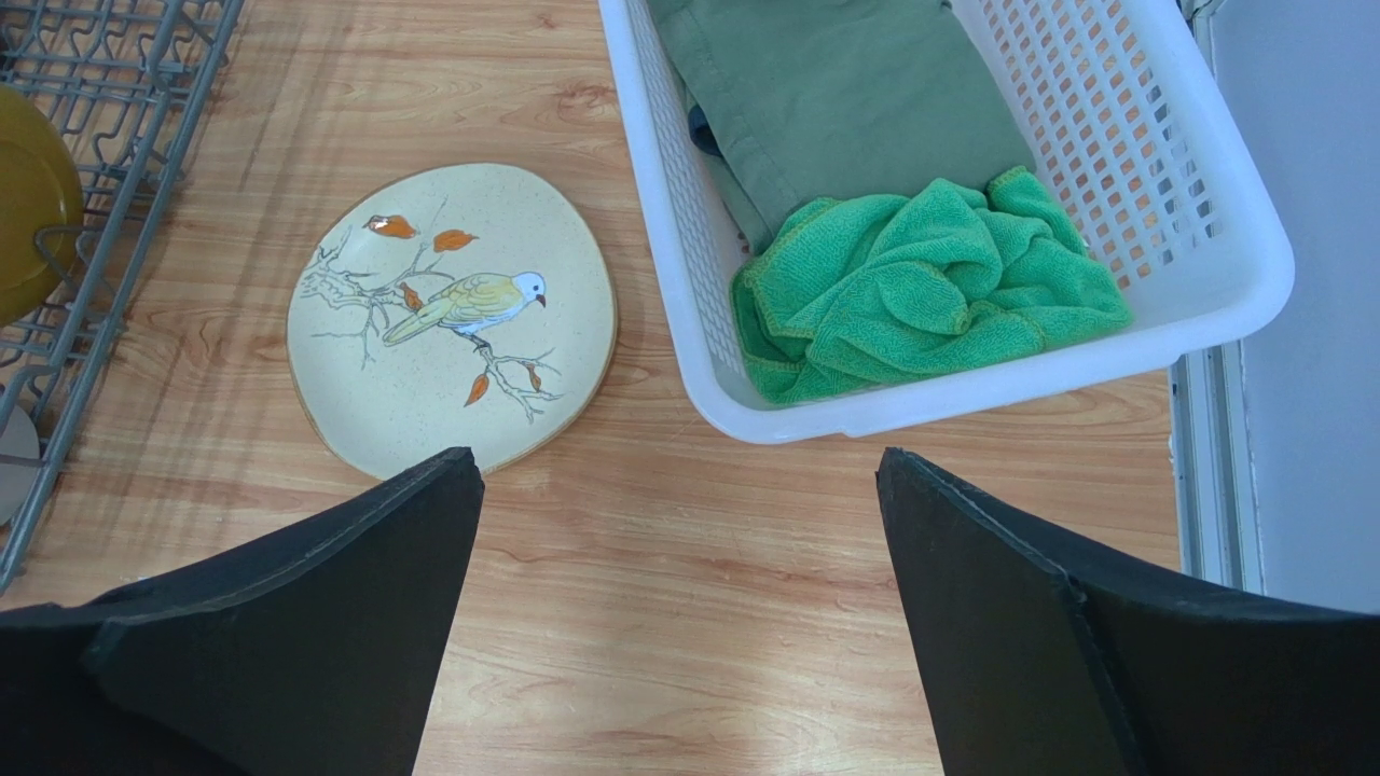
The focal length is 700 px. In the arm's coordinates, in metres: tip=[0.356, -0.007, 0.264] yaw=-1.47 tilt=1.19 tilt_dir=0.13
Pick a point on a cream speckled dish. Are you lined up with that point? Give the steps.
Cream speckled dish: at (453, 314)
Spot straight below the gripper: (716, 552)
Offset right in the image ≈ -0.157 m
Offset up in the image ≈ 0.143 m
Image right, in the arm's axes = (cos(yaw), sin(yaw)) = (cos(-1.47), sin(-1.47)) = (0.101, -0.995)
Image up, in the arm's axes = (-sin(yaw), cos(yaw)) = (0.995, 0.101)
Move = offset right × image right + offset up × image up = -0.157 × (0.101, -0.995) + 0.143 × (0.995, 0.101) = (0.126, 0.171) m
New position = tip + move = (0.356, -0.007) + (0.126, 0.171) = (0.482, 0.164) m
Length of the move = √(0.126² + 0.171²) = 0.212 m
Lined up (within 0.02 m)? 0.212 ≥ 0.02, so no
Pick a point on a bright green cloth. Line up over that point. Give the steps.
Bright green cloth: at (902, 289)
Spot straight below the gripper: (716, 552)
Offset right in the image ≈ 0.091 m
Offset up in the image ≈ 0.109 m
Image right, in the arm's axes = (cos(yaw), sin(yaw)) = (cos(-1.47), sin(-1.47)) = (0.101, -0.995)
Image up, in the arm's axes = (-sin(yaw), cos(yaw)) = (0.995, 0.101)
Move = offset right × image right + offset up × image up = 0.091 × (0.101, -0.995) + 0.109 × (0.995, 0.101) = (0.118, -0.080) m
New position = tip + move = (0.356, -0.007) + (0.118, -0.080) = (0.474, -0.087) m
Length of the move = √(0.118² + (-0.080)²) = 0.143 m
Lined up to begin with (within 0.02 m)? 0.143 ≥ 0.02, so no
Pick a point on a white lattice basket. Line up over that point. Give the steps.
White lattice basket: at (1094, 60)
Spot straight below the gripper: (716, 552)
Offset right in the image ≈ 0.208 m
Offset up in the image ≈ 0.243 m
Image right, in the arm's axes = (cos(yaw), sin(yaw)) = (cos(-1.47), sin(-1.47)) = (0.101, -0.995)
Image up, in the arm's axes = (-sin(yaw), cos(yaw)) = (0.995, 0.101)
Move = offset right × image right + offset up × image up = 0.208 × (0.101, -0.995) + 0.243 × (0.995, 0.101) = (0.263, -0.182) m
New position = tip + move = (0.356, -0.007) + (0.263, -0.182) = (0.619, -0.189) m
Length of the move = √(0.263² + (-0.182)²) = 0.320 m
Lined up to begin with (within 0.02 m)? 0.320 ≥ 0.02, so no
